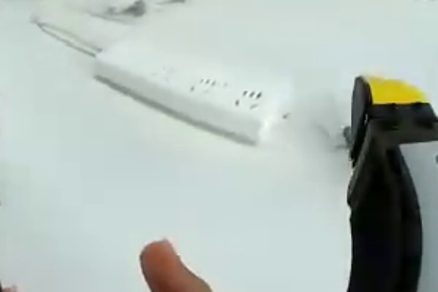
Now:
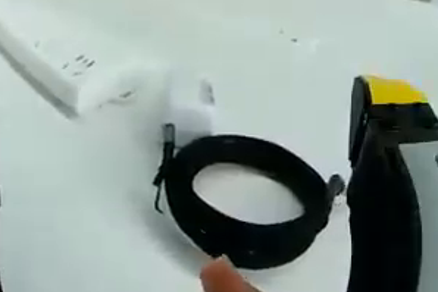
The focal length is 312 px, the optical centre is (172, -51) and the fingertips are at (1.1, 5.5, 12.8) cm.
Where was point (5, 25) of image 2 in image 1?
[120, 69]
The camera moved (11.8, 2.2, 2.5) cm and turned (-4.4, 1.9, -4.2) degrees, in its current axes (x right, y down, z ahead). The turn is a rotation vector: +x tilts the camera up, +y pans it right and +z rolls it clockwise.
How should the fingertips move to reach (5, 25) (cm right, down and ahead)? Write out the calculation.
Match in image 1: (120, 69)
Lens distortion: too large to triangulate
Depth by eye: about 27.9 cm
Right of the camera: about -17.1 cm
Down from the camera: about 7.8 cm
From the fingertips = (right, down, depth) - fingertips = (-17.1, 7.8, 27.9) - (1.1, 5.5, 12.8) = (-18.2, 2.3, 15.1) cm
Would the fingertips close on that exact spot? no
